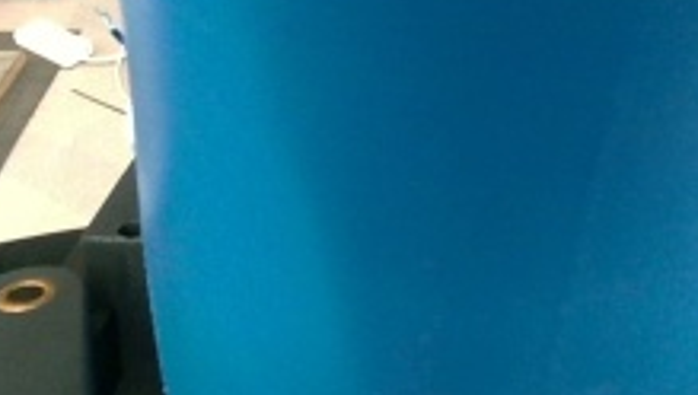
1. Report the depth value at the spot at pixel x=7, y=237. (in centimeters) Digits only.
134.2
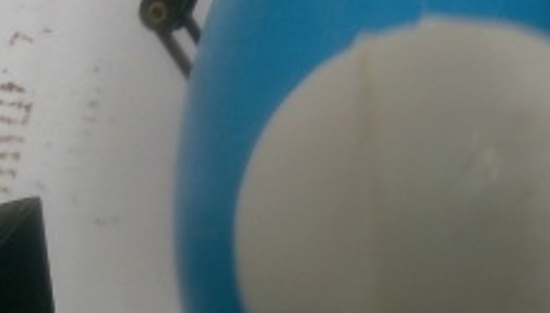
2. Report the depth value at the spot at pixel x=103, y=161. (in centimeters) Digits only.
34.4
